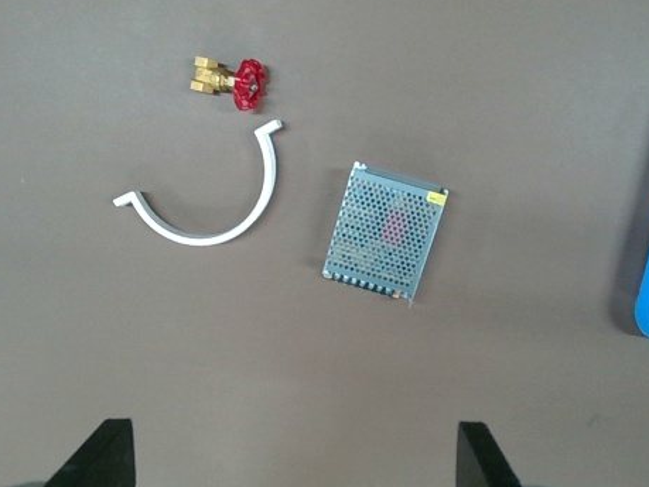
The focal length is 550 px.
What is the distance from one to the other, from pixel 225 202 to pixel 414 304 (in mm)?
239

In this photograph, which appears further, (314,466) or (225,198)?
(314,466)

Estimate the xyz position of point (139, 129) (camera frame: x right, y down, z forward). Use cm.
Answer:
(-20.1, -12.4, 59.6)

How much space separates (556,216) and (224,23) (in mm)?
406

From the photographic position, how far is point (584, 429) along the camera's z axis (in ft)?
2.06

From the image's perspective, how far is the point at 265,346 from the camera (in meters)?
0.63

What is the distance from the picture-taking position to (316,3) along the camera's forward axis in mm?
559

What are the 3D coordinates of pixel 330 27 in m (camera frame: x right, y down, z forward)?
(0.006, -0.222, 0.562)

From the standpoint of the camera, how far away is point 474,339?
61.6 cm

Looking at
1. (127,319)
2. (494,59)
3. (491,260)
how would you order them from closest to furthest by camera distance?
(494,59) < (491,260) < (127,319)

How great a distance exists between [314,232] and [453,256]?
0.506 ft

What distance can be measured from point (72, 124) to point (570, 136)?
53.3 cm

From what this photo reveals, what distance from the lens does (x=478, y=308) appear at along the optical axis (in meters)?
0.61

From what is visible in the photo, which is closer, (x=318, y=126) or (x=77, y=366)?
(x=318, y=126)

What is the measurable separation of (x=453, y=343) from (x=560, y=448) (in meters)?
0.18

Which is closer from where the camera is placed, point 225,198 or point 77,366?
point 225,198

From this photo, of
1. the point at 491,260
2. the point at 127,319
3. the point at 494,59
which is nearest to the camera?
the point at 494,59

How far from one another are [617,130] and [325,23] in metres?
0.32

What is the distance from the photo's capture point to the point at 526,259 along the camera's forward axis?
595 millimetres

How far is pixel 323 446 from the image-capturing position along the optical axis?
2.145 feet

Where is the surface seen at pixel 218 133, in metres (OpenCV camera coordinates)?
(-0.114, -0.119, 0.591)

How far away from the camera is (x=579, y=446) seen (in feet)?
2.08

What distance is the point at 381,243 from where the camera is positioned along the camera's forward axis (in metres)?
0.57
